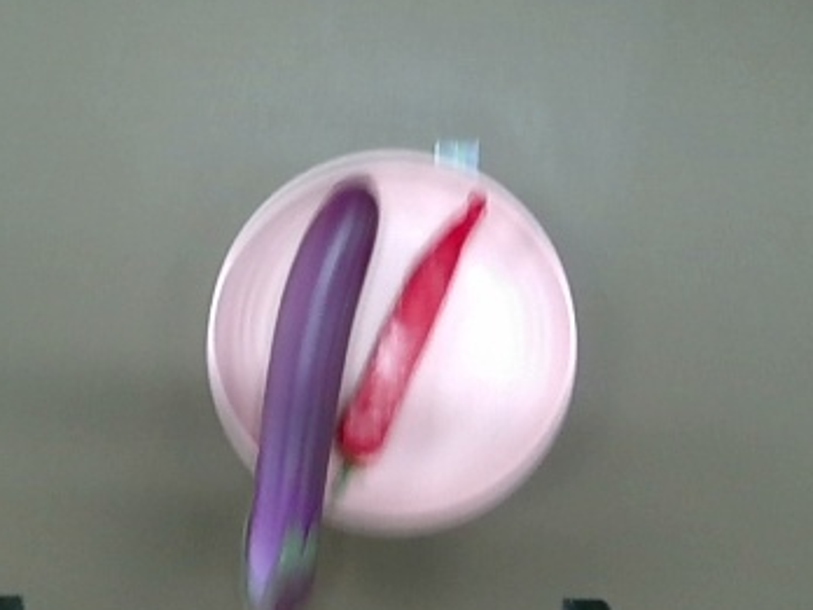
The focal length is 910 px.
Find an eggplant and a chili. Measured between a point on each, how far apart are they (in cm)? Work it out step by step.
Eggplant: pixel (311, 384), depth: about 43.9 cm
Chili: pixel (405, 349), depth: about 48.1 cm
Gap across the image: about 4.9 cm
Depth gap = 48.1 - 43.9 = 4.2 cm
Total distance = sqrt(gap across the image^2 + depth gap^2) = sqrt(4.9^2 + 4.2^2) = 6.5 cm
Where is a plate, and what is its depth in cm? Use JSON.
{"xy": [510, 407], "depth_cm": 50.0}
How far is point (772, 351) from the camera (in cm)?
50.3
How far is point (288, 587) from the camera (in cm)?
47.2
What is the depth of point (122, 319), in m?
0.514
